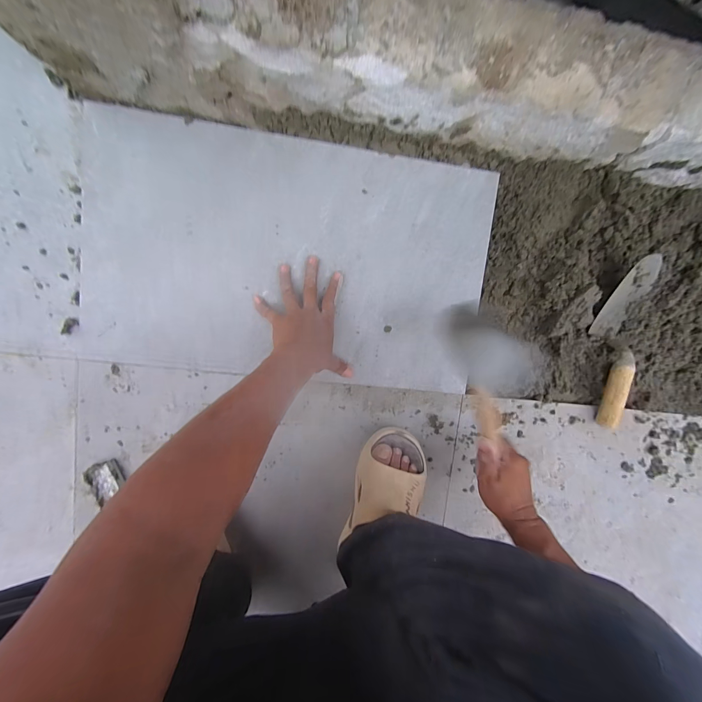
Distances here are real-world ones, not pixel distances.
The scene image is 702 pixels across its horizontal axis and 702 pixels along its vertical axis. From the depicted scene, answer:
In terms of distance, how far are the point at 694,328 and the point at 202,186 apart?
831mm

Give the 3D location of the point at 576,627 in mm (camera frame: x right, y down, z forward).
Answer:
(128, 157, 175)

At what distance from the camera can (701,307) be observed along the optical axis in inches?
20.64

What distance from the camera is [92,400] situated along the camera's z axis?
459 mm

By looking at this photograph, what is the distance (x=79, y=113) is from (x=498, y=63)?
539 millimetres

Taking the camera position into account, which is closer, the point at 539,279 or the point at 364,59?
the point at 364,59

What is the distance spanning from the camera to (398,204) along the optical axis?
466mm

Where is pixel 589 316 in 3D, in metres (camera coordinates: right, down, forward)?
(0.373, -0.054, 0.484)

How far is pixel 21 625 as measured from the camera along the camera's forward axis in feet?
0.49

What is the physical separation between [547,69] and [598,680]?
1.769 feet

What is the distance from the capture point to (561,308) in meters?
0.49

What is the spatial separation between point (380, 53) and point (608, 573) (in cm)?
91.5

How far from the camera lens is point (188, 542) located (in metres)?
0.20

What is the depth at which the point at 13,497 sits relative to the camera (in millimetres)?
458

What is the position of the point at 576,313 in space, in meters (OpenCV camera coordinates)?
(0.350, -0.058, 0.481)

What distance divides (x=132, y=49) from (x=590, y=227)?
633 millimetres

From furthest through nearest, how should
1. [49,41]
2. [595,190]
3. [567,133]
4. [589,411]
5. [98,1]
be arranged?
[589,411] > [595,190] > [567,133] > [49,41] > [98,1]

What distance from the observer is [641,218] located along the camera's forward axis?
479 millimetres

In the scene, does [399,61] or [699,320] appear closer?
[399,61]

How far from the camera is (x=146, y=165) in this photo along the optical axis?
42.8 centimetres

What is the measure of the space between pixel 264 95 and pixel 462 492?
67.6 centimetres

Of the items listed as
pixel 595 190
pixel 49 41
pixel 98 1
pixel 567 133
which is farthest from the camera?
pixel 595 190

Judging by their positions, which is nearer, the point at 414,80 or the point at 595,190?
the point at 414,80
